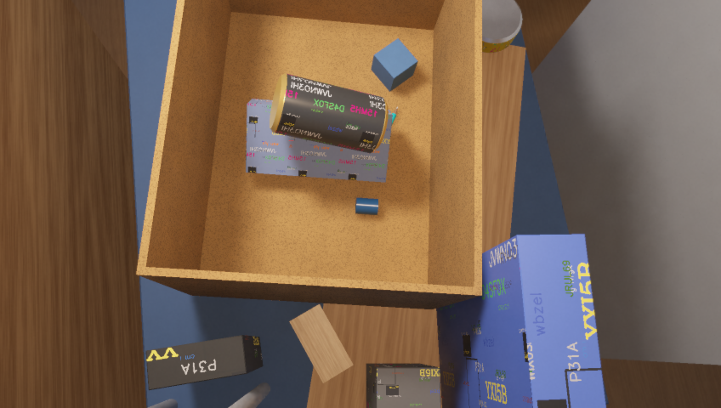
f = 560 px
The vector from the box @ (203, 361) to the block @ (321, 343) has a length of 6.5 inches.
The camera is separated from the cylinder @ (366, 206) by 28.0 inches.
Looking through the camera, the block @ (321, 343) is about 25.4 inches away.
Looking at the surface at (567, 51) and the surface at (310, 180), the one further back is the surface at (567, 51).
The z-distance from the camera to the can @ (328, 114) is 23.7 inches.
The estimated distance from the cylinder @ (366, 206) to the can @ (328, 114) is 6.1 inches.
